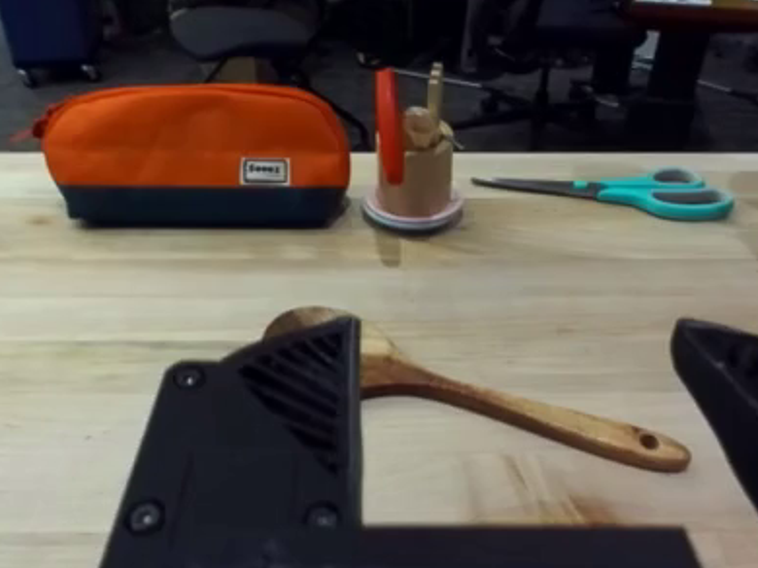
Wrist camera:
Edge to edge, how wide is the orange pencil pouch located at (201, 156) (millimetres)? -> Close to 104 millimetres.
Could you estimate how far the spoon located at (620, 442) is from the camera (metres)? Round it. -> 0.37 metres from the camera.
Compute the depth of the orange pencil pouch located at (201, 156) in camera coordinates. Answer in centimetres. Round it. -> It's about 53 centimetres away.
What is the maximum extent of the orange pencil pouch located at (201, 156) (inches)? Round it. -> My estimate is 9 inches.
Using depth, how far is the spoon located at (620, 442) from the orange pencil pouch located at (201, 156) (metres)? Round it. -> They're about 0.35 metres apart.
